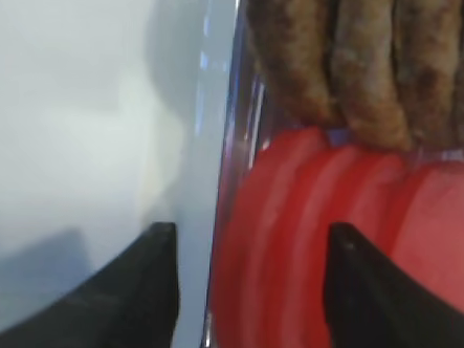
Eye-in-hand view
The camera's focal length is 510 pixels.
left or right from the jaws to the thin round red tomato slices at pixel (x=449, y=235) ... right
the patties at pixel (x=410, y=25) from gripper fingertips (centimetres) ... 7.2
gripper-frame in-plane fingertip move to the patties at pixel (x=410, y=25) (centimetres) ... right: 4.1; up: 5.1
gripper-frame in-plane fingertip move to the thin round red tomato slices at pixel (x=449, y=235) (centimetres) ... right: 7.3; down: 2.9
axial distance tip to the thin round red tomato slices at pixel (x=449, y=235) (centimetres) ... 6.1
